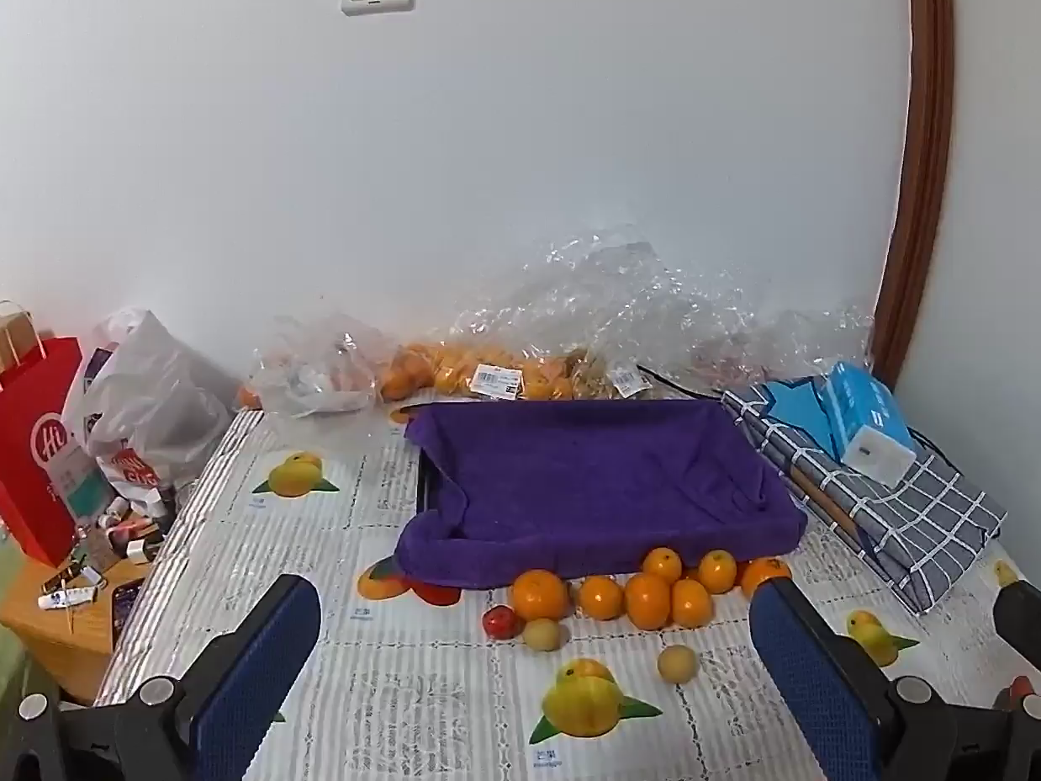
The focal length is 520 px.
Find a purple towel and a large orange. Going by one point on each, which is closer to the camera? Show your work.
Purple towel: at (566, 487), depth ≈ 48.4 cm
Large orange: at (537, 593), depth ≈ 35.2 cm
Comparison: 35.2 < 48.4
Closer to the camera: large orange
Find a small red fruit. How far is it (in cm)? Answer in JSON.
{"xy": [500, 620], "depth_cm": 34.1}
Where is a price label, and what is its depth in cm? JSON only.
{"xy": [491, 381], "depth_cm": 60.8}
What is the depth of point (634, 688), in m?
0.316
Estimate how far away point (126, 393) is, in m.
0.483
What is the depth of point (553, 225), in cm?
62.6
